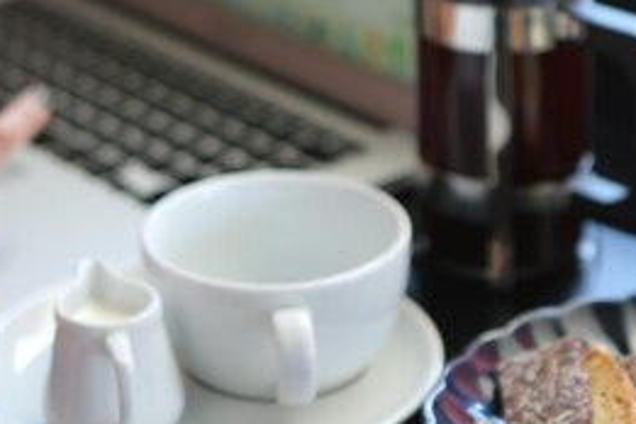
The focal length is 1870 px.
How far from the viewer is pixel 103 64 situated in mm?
1219

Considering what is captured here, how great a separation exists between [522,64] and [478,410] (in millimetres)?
189

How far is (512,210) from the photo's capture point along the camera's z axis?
95 centimetres

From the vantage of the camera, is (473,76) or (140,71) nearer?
(473,76)

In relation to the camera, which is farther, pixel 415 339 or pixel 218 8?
pixel 218 8

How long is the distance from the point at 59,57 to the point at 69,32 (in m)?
0.04

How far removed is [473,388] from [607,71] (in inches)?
13.6

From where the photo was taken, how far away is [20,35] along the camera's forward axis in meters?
1.27

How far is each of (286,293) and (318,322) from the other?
0.02 m

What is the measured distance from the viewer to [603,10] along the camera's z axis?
2.99 ft

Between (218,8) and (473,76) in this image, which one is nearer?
(473,76)

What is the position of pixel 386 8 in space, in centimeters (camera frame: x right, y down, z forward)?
(4, -12, 111)

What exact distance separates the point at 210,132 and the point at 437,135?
198 millimetres

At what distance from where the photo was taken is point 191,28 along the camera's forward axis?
125 centimetres

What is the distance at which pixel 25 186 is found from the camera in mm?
1075

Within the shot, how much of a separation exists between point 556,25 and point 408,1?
196 millimetres

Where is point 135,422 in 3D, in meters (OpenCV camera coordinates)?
(-0.08, 0.09, 0.81)

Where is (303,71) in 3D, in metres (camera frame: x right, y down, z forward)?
(-0.01, -0.09, 1.16)

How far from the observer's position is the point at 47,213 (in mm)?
1044

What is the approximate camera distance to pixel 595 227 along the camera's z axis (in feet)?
3.37

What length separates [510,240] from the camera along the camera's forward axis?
3.15ft
